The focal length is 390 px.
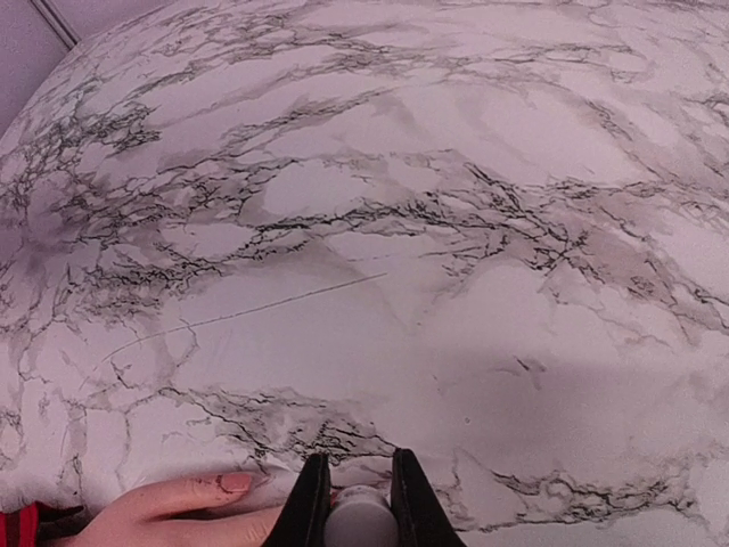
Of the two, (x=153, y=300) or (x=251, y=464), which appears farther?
(x=153, y=300)

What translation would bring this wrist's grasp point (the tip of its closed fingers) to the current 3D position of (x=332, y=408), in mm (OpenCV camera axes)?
(-12, 11, 77)

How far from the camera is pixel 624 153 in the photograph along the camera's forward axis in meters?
0.191

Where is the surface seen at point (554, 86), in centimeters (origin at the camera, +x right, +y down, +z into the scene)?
(13.6, -12.6, 22.5)

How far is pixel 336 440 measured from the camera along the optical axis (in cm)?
16.4

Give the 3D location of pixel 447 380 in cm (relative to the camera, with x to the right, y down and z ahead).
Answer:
(4.0, 4.8, 16.5)

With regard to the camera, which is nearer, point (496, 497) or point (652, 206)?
point (496, 497)

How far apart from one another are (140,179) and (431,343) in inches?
10.17

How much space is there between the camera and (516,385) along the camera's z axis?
0.156 m

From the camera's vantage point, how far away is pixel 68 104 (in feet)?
1.399

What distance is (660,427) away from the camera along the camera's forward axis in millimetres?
128

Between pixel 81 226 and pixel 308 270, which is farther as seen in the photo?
pixel 81 226

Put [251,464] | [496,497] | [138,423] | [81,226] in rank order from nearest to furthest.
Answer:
[496,497], [251,464], [138,423], [81,226]

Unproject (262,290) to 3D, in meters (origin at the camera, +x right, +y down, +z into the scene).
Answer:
(-0.050, 0.011, 0.207)

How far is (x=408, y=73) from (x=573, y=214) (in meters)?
0.157

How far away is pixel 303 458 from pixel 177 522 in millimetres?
67

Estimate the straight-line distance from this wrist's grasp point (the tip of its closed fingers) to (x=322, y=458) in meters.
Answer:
0.017

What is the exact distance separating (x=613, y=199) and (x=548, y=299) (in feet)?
0.241

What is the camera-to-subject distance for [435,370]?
168 millimetres

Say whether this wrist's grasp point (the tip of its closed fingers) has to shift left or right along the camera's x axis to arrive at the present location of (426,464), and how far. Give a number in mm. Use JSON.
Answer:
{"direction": "right", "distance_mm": 29}

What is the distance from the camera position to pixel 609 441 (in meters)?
0.134

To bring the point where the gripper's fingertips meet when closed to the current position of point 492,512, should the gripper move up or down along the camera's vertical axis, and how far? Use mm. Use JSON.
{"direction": "down", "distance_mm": 48}

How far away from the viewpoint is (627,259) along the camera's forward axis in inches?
6.52

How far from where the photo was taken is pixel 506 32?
26.2 centimetres

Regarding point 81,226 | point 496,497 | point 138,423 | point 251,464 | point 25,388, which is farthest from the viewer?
point 81,226

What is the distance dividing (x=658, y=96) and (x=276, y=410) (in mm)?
320

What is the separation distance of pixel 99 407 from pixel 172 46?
0.418 m
